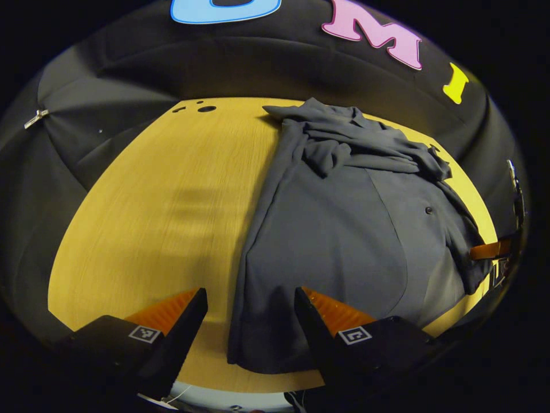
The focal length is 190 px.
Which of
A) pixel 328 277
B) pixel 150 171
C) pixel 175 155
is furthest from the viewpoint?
pixel 175 155

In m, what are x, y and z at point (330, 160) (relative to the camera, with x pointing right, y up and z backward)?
(0.091, 0.083, -0.278)

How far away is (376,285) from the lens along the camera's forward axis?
0.171 m

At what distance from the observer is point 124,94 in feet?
1.097

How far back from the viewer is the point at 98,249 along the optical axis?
0.150 m

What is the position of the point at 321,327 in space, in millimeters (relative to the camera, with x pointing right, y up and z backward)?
(30, -79, -83)

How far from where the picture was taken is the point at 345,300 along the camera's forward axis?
0.159 meters

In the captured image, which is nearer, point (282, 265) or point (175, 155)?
point (282, 265)

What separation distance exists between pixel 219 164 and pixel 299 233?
0.565 ft

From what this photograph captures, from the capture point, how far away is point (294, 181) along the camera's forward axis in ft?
0.849

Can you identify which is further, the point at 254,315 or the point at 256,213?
the point at 256,213

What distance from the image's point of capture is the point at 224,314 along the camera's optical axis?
13.9 centimetres

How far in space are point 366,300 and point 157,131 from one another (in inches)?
21.78

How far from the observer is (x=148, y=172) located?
25.1cm

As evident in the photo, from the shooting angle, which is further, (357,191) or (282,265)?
(357,191)

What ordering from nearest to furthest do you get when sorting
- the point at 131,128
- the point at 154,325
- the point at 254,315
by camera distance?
the point at 154,325 → the point at 254,315 → the point at 131,128

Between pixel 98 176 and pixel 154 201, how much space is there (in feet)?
1.621

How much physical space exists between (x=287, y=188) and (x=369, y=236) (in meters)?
0.132

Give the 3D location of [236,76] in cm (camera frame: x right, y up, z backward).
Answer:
(-10.0, 45.6, -41.8)

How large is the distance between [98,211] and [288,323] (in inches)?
12.46

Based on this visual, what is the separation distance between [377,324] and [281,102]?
2.038 ft

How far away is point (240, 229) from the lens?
0.202m

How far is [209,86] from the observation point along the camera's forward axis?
0.450 m
